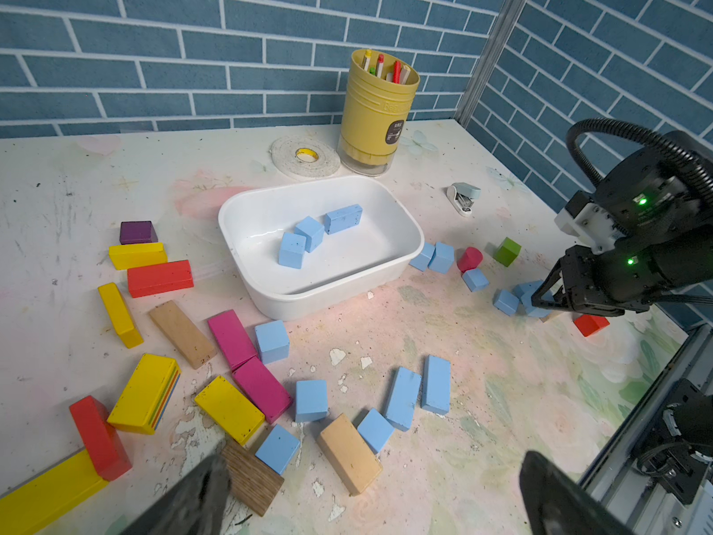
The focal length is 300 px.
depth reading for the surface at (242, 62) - 21.0 in.
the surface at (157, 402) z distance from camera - 10.3 in.
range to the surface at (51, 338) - 11.6 in.
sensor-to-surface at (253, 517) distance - 9.5 in.
